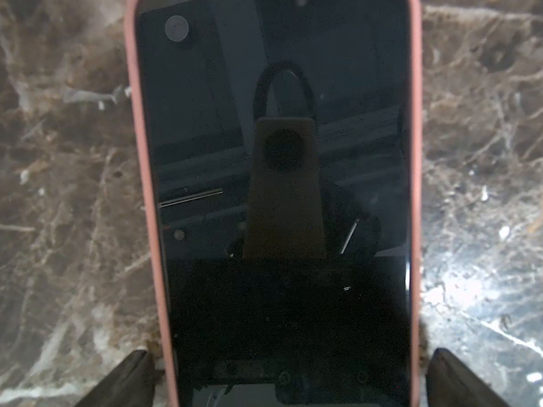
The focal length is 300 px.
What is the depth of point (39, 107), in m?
0.088
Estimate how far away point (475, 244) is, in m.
0.095
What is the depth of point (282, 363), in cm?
9.3
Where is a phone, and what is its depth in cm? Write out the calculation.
Position in the image: (275, 46)
Endpoints: (146, 211), (419, 209)
Apparent span = √((419 - 146)² + (211 - 209)²) = 273 px
Actual span ≈ 7.9 cm
Distance from the camera = focal length × actual span / apparent span = 300 × 7.9 / 273 = 8.7 cm
